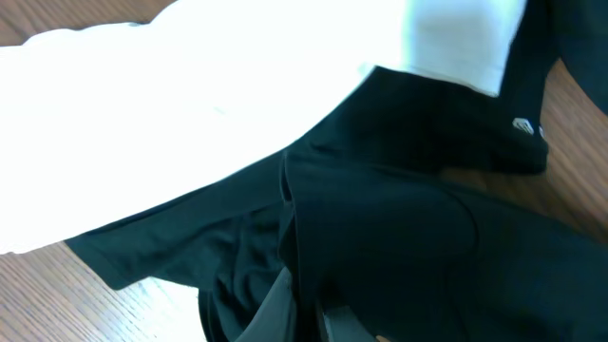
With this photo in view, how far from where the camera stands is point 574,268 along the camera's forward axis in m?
0.241

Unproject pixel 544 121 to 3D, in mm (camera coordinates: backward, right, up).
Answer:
(-266, 207, 44)

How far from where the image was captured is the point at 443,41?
0.778 ft

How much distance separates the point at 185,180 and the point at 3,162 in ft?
0.496

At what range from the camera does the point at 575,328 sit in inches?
9.58

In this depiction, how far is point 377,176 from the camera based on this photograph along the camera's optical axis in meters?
0.245

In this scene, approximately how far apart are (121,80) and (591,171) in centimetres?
40.6

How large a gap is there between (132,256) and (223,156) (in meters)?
0.114

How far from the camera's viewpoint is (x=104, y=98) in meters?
0.248

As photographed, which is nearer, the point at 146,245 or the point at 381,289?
the point at 381,289

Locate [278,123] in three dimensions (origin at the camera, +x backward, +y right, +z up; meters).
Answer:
(-0.248, -0.022, 0.038)

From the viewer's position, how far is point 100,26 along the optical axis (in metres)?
0.252

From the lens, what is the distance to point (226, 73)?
24.4 cm

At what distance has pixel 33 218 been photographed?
0.843 feet

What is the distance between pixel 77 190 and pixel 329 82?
227 mm

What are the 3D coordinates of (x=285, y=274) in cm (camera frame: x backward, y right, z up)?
(-8.3, -0.6, -2.8)

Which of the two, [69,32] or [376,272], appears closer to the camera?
[376,272]

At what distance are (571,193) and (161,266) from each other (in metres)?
0.359

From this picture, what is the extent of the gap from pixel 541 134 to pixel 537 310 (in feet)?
0.470

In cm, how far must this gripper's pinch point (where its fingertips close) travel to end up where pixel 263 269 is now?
16.6

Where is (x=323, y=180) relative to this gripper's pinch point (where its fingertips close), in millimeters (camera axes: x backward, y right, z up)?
(-141, 14, 26)

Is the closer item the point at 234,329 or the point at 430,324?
the point at 430,324

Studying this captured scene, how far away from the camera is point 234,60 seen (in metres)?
0.243

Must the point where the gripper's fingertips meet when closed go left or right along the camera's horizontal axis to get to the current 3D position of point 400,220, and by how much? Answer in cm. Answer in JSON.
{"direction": "right", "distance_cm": 7.3}

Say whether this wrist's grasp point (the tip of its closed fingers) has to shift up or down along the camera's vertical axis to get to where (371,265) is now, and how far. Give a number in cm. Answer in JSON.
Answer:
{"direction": "down", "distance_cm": 3.6}
